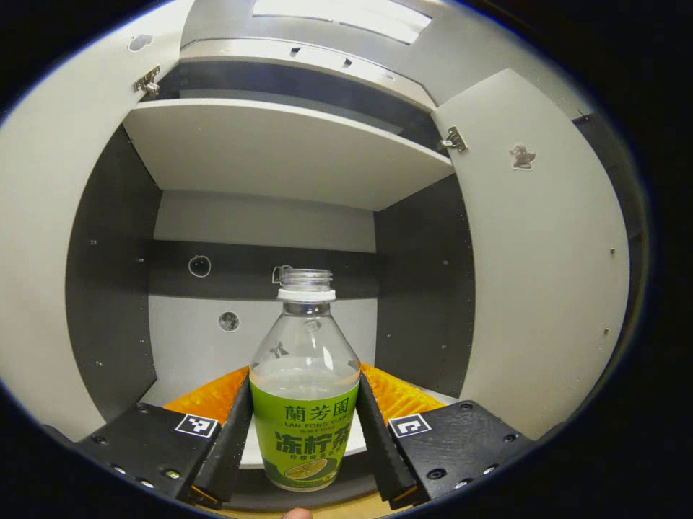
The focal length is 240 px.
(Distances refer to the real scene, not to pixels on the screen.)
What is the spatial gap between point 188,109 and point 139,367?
40.2cm

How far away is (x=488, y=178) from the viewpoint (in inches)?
10.50

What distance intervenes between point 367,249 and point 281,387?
43.8 cm

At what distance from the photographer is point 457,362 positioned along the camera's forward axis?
0.297m

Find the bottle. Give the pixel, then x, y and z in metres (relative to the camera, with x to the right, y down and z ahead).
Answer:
(304,404), at (-0.016, 0.075, 0.086)

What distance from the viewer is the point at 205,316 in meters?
0.336

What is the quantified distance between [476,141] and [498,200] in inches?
4.48

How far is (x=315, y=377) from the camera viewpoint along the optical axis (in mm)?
95

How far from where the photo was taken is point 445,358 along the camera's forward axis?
32.3 centimetres

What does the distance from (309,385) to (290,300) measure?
4.8cm

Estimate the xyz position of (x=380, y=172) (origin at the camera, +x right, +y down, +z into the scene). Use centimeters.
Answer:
(5.9, -15.9, 35.3)

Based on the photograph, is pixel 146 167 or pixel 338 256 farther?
pixel 338 256

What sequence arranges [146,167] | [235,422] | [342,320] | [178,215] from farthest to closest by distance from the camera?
[342,320] → [178,215] → [146,167] → [235,422]

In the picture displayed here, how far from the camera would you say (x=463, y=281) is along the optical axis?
31.6 centimetres

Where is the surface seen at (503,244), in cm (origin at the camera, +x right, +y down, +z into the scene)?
(20.8, -2.3, 25.4)

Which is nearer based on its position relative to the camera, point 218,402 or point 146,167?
point 218,402

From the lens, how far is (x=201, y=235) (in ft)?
1.144

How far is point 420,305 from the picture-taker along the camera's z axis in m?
0.397
